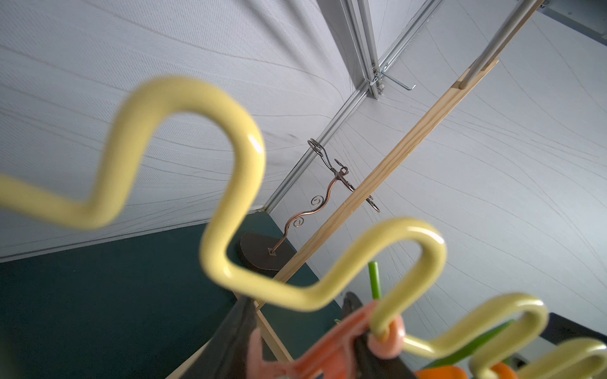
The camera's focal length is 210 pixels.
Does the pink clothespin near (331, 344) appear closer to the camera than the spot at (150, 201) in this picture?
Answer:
Yes.
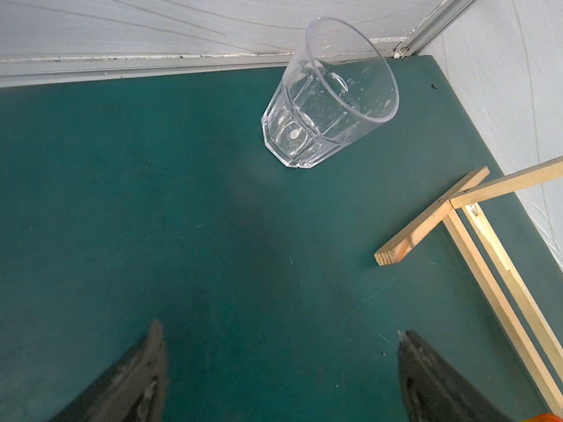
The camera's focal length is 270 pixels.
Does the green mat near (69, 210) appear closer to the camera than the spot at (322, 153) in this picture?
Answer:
Yes.
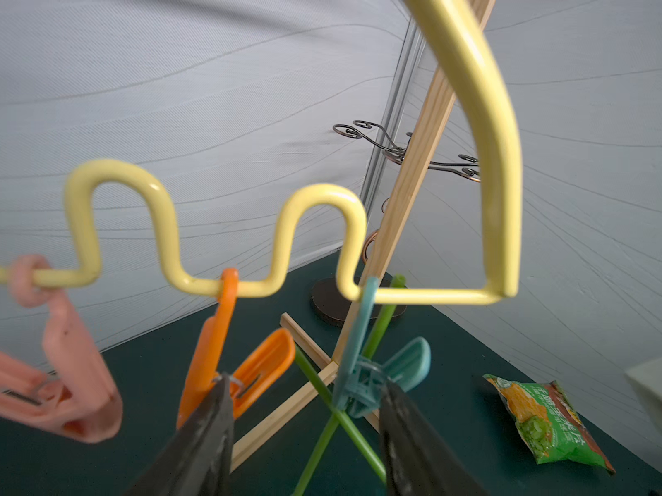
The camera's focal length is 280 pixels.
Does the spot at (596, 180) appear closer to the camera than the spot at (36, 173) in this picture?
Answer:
No.
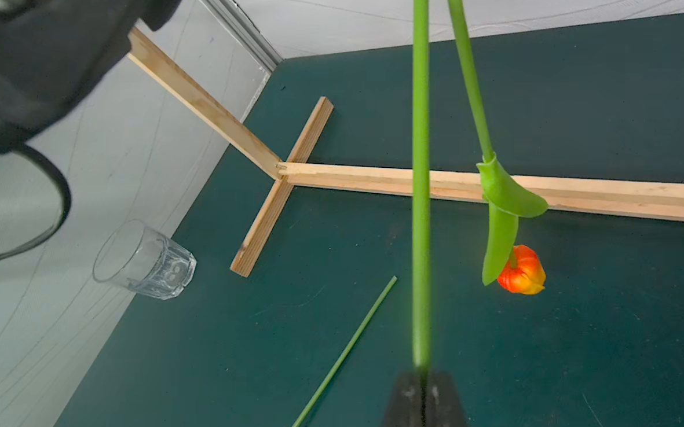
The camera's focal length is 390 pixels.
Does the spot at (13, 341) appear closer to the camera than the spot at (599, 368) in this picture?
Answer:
No.
